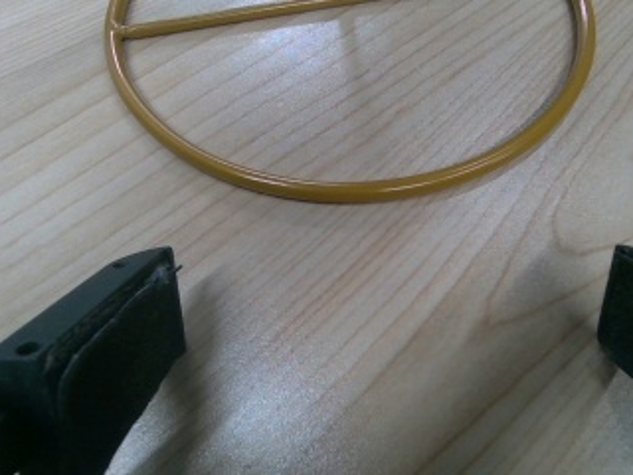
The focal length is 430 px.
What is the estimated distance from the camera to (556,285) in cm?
10.0

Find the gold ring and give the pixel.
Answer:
(351, 189)

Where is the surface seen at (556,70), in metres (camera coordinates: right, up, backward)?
(0.075, 0.052, -0.128)

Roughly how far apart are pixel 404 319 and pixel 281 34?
101mm

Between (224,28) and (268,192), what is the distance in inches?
2.62

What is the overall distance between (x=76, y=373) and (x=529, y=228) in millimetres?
101

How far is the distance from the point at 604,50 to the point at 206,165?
128mm

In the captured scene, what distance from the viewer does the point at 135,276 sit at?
7.4cm

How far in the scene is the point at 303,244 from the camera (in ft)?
0.358

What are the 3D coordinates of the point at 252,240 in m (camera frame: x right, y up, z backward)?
(-0.016, -0.001, -0.111)

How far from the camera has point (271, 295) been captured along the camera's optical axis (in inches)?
4.10

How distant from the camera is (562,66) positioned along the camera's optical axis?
12.8 cm

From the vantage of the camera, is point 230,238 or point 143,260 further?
point 230,238

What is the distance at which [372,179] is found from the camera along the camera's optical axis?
11.6 centimetres

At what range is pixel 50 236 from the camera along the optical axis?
11.5 cm

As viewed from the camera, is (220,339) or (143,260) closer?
(143,260)

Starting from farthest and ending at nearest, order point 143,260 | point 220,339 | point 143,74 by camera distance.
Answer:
point 143,74 → point 220,339 → point 143,260

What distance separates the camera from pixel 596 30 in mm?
134
